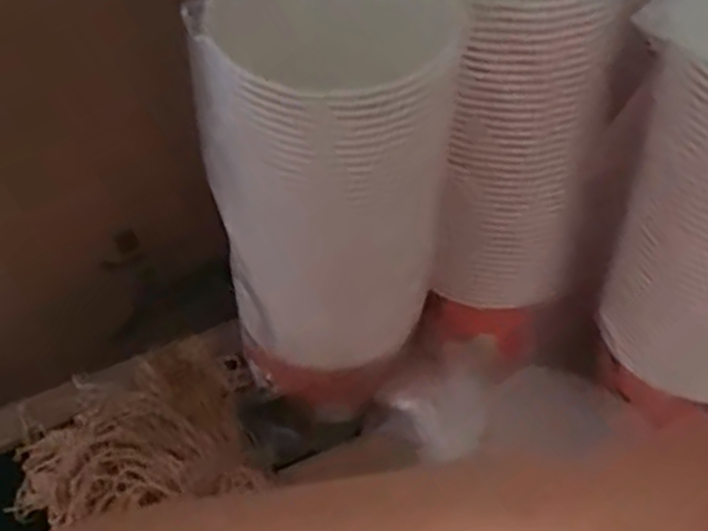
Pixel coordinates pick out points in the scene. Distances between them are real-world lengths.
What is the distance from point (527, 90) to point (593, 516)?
34.7cm

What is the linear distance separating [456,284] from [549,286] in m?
0.087

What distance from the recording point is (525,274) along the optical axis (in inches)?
27.41

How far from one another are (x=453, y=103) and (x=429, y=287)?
186mm

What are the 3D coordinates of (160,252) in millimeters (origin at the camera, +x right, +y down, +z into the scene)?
(-221, -15, 930)

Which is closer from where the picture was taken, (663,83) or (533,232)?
(663,83)

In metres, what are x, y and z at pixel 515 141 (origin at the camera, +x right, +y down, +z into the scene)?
(0.121, -0.093, 0.600)

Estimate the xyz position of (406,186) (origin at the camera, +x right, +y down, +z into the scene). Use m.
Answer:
(0.039, -0.058, 0.590)

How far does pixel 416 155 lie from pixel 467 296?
177 mm

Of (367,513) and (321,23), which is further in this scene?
(321,23)

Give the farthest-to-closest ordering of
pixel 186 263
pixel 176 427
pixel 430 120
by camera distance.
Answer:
pixel 186 263 > pixel 176 427 > pixel 430 120

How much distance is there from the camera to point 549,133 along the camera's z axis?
603mm

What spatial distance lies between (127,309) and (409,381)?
41.2 centimetres

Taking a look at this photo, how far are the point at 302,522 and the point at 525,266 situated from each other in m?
0.415

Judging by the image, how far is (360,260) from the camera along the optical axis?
2.077 feet

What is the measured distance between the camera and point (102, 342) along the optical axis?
1019 mm

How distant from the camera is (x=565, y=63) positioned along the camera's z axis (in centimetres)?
56.0

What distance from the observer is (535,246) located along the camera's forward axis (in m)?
0.681

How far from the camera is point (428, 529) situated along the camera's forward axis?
1.034 feet

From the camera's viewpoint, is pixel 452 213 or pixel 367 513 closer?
pixel 367 513

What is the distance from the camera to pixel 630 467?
293 mm

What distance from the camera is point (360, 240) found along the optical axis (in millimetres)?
616

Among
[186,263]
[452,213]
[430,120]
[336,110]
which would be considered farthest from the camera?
[186,263]
